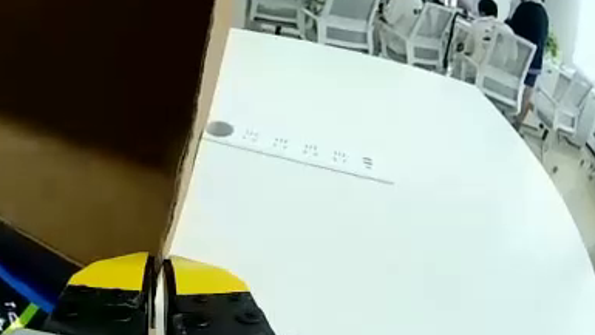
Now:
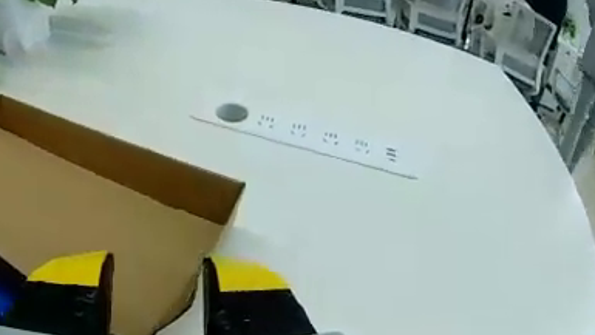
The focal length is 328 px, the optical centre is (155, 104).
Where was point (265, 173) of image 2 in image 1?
[246, 180]
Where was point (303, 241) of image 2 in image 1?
[287, 236]
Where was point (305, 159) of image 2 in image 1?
[286, 168]
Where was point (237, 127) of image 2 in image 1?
[222, 140]
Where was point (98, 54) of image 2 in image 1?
hidden
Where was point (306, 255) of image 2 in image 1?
[291, 247]
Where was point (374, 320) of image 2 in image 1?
[360, 303]
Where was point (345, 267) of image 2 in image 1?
[328, 258]
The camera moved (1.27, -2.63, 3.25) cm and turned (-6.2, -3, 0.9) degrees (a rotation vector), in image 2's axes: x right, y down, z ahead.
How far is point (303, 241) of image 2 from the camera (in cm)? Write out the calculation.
Match in image 1: (287, 236)
Lens distortion: too large to triangulate
Depth by eye ≈ 24.4 cm
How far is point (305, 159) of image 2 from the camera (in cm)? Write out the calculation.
Match in image 1: (286, 168)
Lens distortion: too large to triangulate
Depth by eye ≈ 32.8 cm
